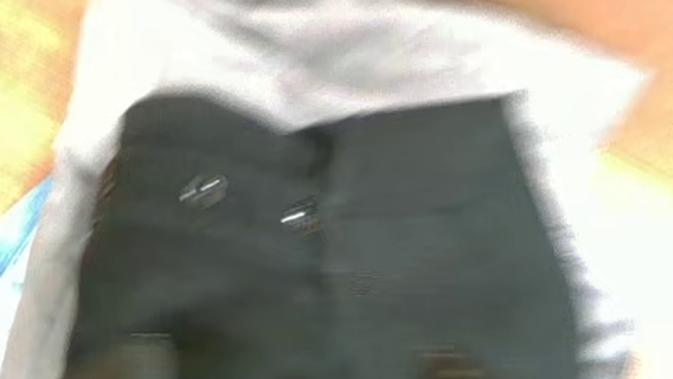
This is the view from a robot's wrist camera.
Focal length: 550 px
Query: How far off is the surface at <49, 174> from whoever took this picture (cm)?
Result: 29 cm.
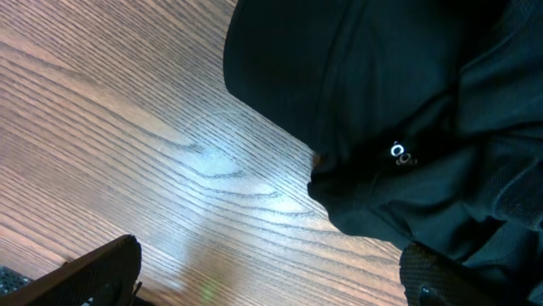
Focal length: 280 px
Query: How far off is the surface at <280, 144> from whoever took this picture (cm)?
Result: 19 cm.
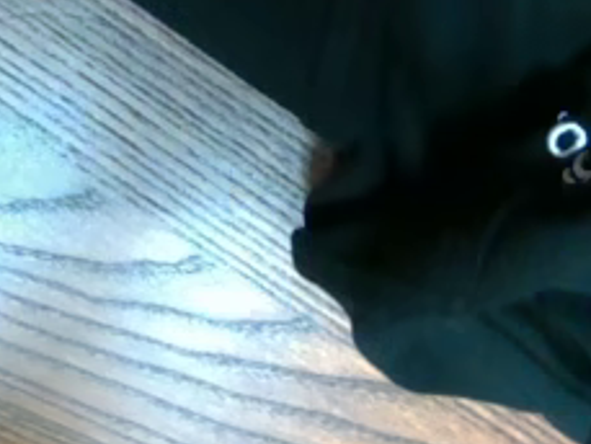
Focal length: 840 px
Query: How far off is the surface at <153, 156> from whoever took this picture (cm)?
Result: 19 cm.
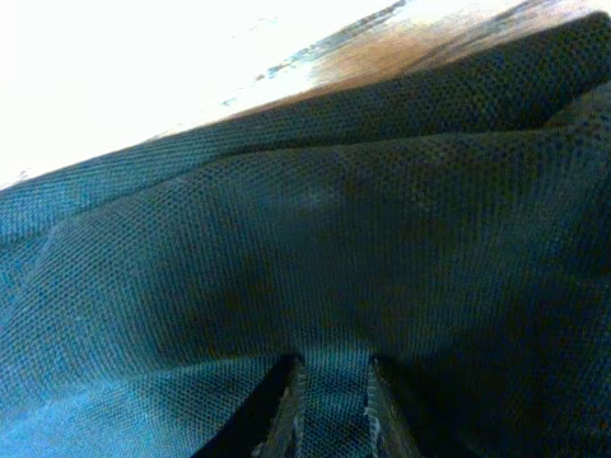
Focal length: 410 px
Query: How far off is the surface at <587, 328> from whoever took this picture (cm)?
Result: 6 cm.
